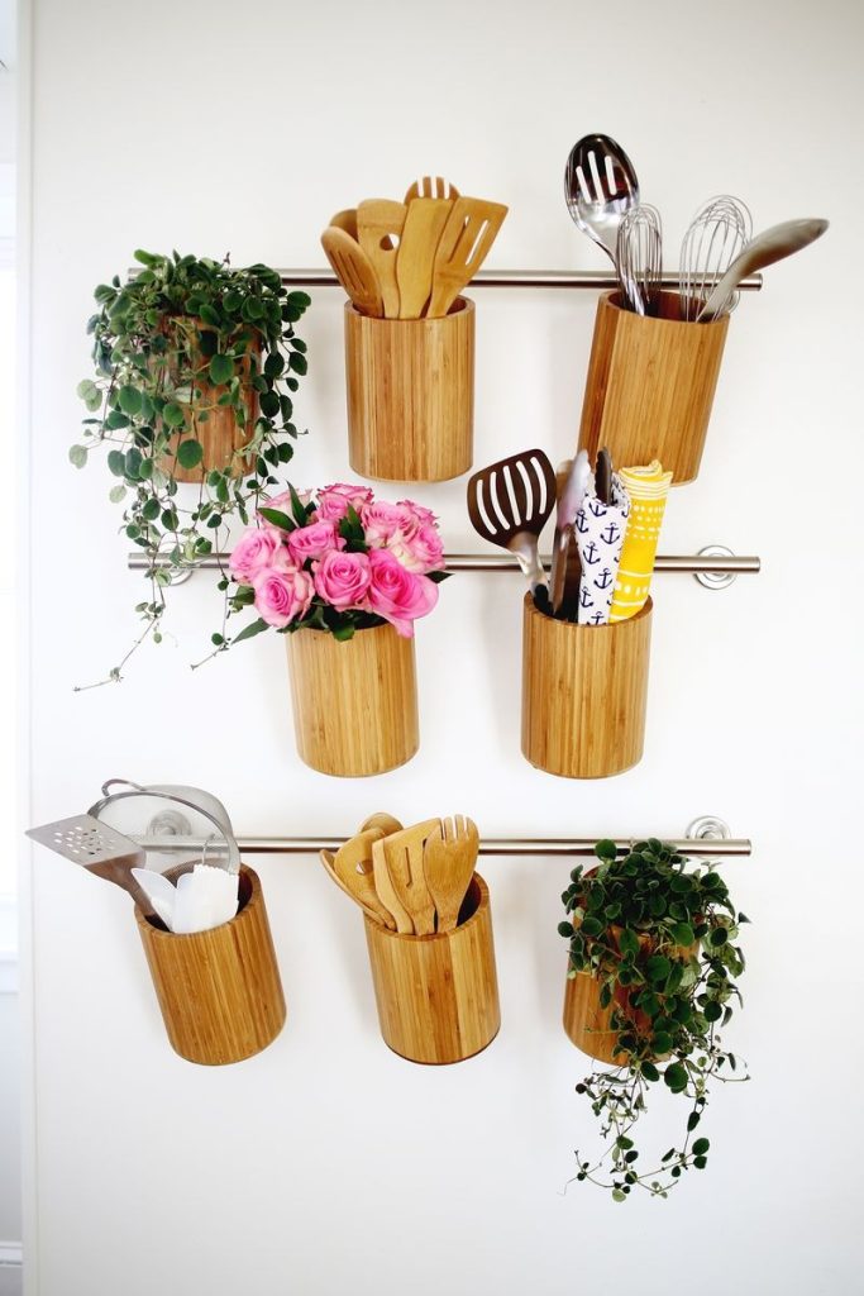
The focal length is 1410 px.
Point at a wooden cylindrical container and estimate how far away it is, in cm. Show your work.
Location: (218, 981)
Opposite edges: (215, 1065), (244, 865)
Span in pixels = √((244 - 215)² + (1065 - 865)²) = 202 px
Actual span ≈ 19.6 cm
Distance from the camera = focal length · actual span / span in pixels = 1410 · 19.6 / 202 = 136.8 cm
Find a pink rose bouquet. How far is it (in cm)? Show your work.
Location: (337, 562)
Opposite edges: (228, 568), (443, 554)
Span in pixels = √((443 - 228)² + (568 - 554)²) = 215 px
Actual span ≈ 18.9 cm
Distance from the camera = focal length · actual span / span in pixels = 1410 · 18.9 / 215 = 123.9 cm
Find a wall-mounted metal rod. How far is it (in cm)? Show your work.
Location: (511, 567)
Opposite edges: (128, 561), (755, 561)
Span in pixels = 755 - 128 = 627 px
Actual span ≈ 60.7 cm
Distance from the camera = focal length · actual span / span in pixels = 1410 · 60.7 / 627 = 136.5 cm
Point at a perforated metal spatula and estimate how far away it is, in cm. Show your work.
Location: (515, 508)
Opposite edges: (510, 454), (535, 598)
Span in pixels = √((535 - 510)² + (598 - 454)²) = 146 px
Actual span ≈ 13.2 cm
Distance from the camera = focal length · actual span / span in pixels = 1410 · 13.2 / 146 = 127.5 cm
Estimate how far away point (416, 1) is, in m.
1.345
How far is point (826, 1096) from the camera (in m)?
1.529
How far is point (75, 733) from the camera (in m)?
1.477
